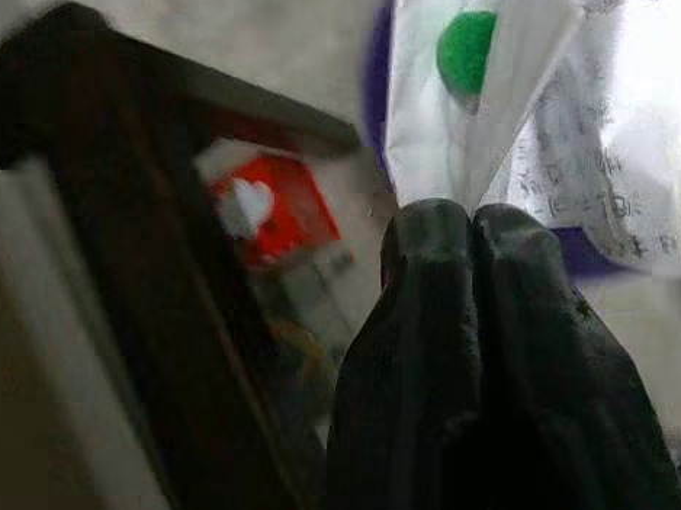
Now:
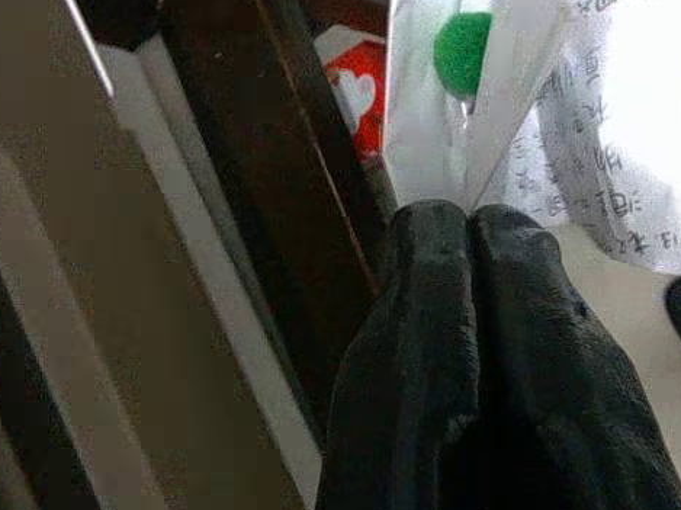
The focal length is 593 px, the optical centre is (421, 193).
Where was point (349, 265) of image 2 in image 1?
[222, 359]
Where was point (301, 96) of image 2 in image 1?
[175, 205]
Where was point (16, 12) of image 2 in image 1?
out of view
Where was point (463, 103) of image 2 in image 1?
moved
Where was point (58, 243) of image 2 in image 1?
out of view
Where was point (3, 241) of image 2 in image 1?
out of view
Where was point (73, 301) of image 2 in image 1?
out of view
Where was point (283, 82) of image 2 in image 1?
[158, 193]
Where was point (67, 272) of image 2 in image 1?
out of view
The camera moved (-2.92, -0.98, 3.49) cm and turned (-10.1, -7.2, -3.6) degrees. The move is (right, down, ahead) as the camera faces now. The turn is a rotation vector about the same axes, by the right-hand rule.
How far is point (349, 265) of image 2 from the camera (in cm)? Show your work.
In image 1: (222, 359)
Lens distortion: small
Without the rotation = (222, 359) rotated by (10.1, 7.2, 3.6) degrees = (301, 237)
Parallax in x = 301 - 349 = -48 px
Pixels from centre = 301 - 421 = -120 px
Depth = (focal length × move right - pixels from centre × move ahead) / parallax = (593 × (-2.92) - (-120) × 3.49) / (-48) = (-1731.56 - (-418.8)) / (-48) = -1312.76 / (-48) = 27.3 cm
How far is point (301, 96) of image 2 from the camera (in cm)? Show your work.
In image 1: (175, 205)
Lens distortion: small
Without the rotation = (175, 205) rotated by (10.1, 7.2, 3.6) degrees = (259, 89)
Parallax in x = 259 - 301 = -42 px
Pixels from centre = 259 - 421 = -162 px
Depth = (focal length × move right - pixels from centre × move ahead) / parallax = (593 × (-2.92) - (-162) × 3.49) / (-42) = (-1731.56 - (-565.38)) / (-42) = -1166.18 / (-42) = 27.8 cm
